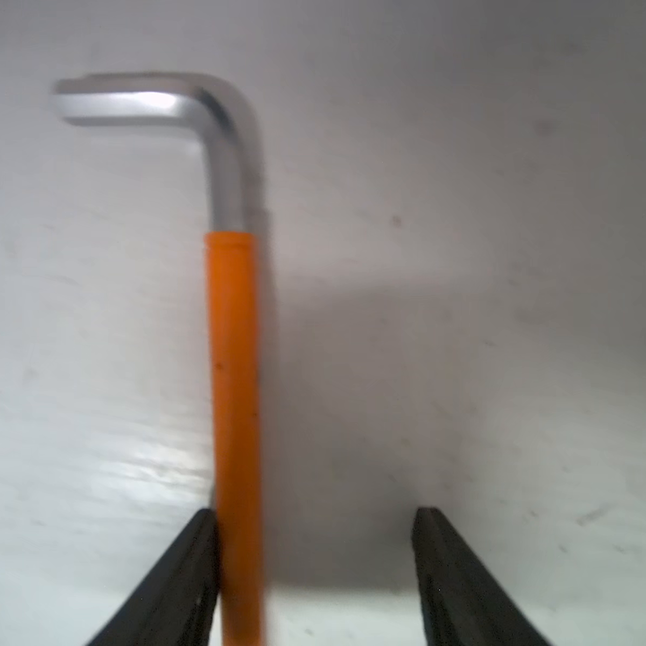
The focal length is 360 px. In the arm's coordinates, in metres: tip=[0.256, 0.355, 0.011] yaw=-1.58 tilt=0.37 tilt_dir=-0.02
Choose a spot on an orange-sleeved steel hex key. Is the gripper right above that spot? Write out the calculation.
Orange-sleeved steel hex key: pixel (234, 364)
Going straight down, the gripper lands at: (315, 524)
Offset right in the image ≈ -0.018 m
Offset up in the image ≈ 0.043 m
Image right, in the arm's axes = (cos(yaw), sin(yaw)) = (cos(-1.58), sin(-1.58)) = (-0.009, -1.000)
Image up, in the arm's axes = (-sin(yaw), cos(yaw)) = (1.000, -0.009)
Move = offset right × image right + offset up × image up = -0.018 × (-0.009, -1.000) + 0.043 × (1.000, -0.009) = (0.043, 0.018) m
Goal = tip + move = (0.256, 0.355) + (0.043, 0.018) = (0.299, 0.373) m
Distance to move = √(0.043² + 0.018²) = 0.047 m
Lined up (within 0.02 m)? 0.047 ≥ 0.02, so no
